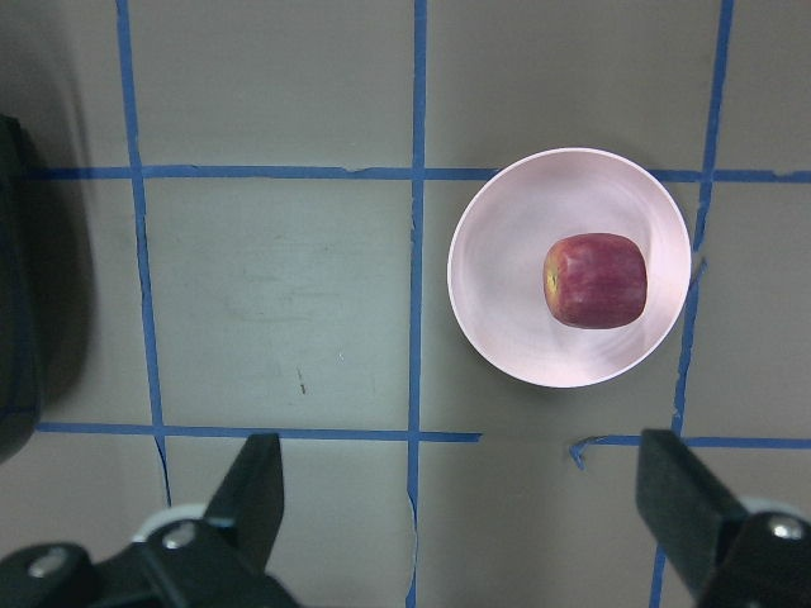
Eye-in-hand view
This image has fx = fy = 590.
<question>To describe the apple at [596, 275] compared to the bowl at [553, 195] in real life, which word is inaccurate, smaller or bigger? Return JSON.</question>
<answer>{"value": "bigger"}</answer>
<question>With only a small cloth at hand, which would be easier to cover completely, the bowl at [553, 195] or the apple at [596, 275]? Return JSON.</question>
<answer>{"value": "the apple"}</answer>
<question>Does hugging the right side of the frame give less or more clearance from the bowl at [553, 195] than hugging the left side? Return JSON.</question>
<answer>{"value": "less"}</answer>
